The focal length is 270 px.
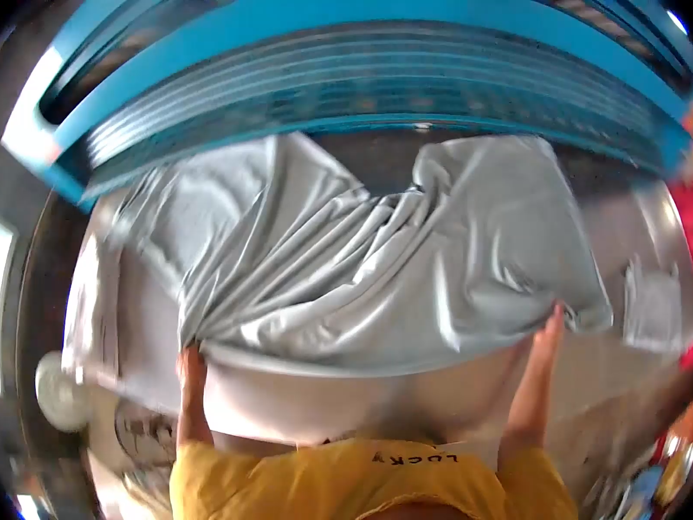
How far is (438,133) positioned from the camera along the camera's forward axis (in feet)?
2.307

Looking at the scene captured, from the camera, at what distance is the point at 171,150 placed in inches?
33.10

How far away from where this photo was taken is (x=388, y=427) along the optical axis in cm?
51.1

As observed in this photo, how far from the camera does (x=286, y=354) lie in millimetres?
526

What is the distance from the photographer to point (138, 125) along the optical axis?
77.1 centimetres

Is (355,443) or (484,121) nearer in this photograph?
(355,443)

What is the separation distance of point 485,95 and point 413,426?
3.262 ft

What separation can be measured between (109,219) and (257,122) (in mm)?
725

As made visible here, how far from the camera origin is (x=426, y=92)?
26.90 inches

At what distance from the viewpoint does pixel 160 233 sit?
70.3 centimetres

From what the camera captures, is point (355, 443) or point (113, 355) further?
point (113, 355)

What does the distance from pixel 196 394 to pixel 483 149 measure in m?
0.951

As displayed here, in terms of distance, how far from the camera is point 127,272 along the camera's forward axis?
675mm

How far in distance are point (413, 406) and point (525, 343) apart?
0.269 meters

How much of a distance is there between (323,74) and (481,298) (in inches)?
30.56

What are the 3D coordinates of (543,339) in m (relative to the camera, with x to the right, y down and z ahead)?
(0.394, 0.157, 0.408)

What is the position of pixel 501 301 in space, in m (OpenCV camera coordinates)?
(0.337, 0.089, 0.507)

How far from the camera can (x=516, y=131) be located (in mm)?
679

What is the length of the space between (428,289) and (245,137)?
734 millimetres

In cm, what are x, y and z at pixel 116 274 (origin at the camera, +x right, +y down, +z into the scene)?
(-80.9, 4.5, 67.9)
